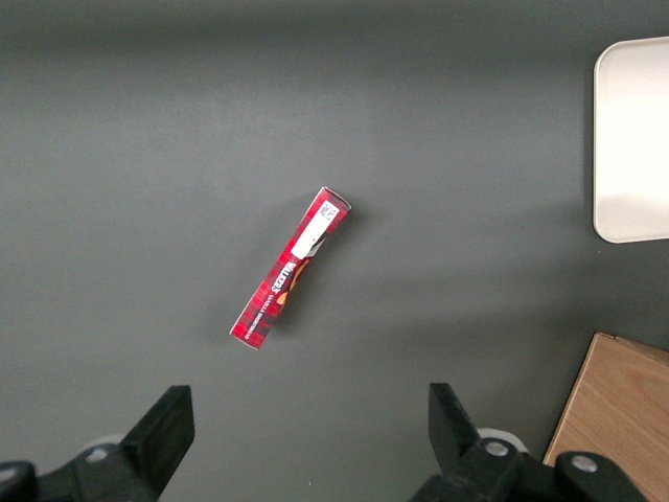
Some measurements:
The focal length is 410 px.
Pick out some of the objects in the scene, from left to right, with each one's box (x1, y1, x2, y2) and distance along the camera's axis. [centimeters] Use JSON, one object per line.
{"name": "red snack box", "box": [230, 187, 351, 349], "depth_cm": 47.4}
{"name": "wooden box", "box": [545, 334, 669, 502], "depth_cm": 52.0}
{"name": "white plastic tray", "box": [594, 37, 669, 243], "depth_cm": 54.6}

